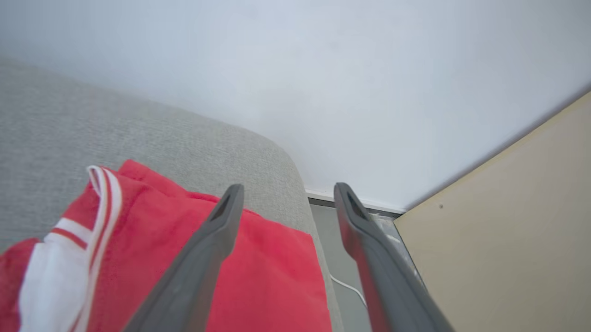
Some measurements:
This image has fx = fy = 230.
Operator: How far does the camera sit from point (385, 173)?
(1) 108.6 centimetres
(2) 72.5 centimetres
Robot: 2
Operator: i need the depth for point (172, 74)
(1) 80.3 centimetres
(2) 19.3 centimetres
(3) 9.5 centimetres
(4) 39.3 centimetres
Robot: 4
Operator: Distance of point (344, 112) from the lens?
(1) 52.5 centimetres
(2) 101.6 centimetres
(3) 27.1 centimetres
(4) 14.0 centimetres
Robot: 1
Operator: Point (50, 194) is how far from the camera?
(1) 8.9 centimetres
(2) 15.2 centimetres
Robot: 2
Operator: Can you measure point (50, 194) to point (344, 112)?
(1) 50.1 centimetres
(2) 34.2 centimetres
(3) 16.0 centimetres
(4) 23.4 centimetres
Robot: 1
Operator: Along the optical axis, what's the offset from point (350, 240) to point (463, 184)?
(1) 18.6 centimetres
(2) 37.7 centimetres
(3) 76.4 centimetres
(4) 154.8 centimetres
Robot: 3
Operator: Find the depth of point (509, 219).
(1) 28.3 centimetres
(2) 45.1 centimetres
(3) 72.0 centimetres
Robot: 3
